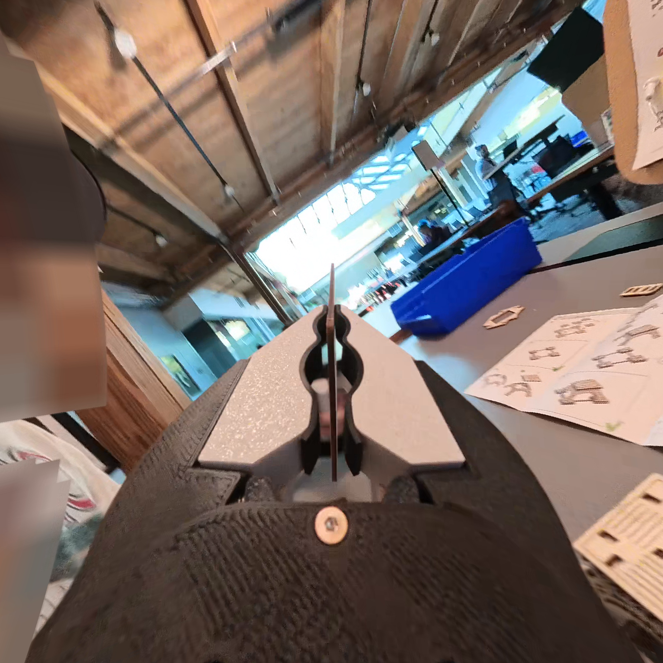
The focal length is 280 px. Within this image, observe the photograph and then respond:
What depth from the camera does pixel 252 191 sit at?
15.698 ft

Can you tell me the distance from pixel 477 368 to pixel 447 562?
370 millimetres

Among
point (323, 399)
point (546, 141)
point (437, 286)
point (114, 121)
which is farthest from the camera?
point (546, 141)

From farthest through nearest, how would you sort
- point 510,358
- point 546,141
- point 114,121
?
point 546,141
point 114,121
point 510,358

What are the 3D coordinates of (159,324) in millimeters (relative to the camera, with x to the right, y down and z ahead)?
(-3035, -131, 4904)

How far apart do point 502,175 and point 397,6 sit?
2769 mm

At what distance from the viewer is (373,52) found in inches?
148.90

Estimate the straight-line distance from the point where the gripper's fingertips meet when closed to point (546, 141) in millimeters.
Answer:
5786

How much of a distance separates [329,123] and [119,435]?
4.850 meters

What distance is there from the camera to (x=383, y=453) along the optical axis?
67 mm

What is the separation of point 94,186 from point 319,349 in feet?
1.149

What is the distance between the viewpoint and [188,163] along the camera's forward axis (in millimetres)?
3436

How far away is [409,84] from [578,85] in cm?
466.8

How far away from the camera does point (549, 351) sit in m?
0.300

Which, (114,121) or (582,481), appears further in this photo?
(114,121)

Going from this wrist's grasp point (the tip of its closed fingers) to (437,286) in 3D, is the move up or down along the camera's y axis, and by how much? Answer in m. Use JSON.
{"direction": "up", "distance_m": 0.076}

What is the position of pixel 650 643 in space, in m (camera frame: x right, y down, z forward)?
(0.120, 0.118, 0.105)

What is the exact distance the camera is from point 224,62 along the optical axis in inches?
93.77

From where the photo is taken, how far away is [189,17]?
2.204 m

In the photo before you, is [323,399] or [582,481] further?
[323,399]

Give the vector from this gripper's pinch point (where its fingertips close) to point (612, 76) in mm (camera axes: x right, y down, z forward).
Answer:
(304, -262, 149)

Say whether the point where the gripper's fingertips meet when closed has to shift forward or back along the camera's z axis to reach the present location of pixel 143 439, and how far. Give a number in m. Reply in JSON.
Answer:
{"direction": "forward", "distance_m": 0.588}

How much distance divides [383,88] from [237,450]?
6078 millimetres

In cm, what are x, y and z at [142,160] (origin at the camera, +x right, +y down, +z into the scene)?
(-192.2, -174.6, 283.2)

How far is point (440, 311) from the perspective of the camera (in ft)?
1.828

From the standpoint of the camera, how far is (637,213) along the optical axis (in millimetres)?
492

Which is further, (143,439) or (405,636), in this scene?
(143,439)
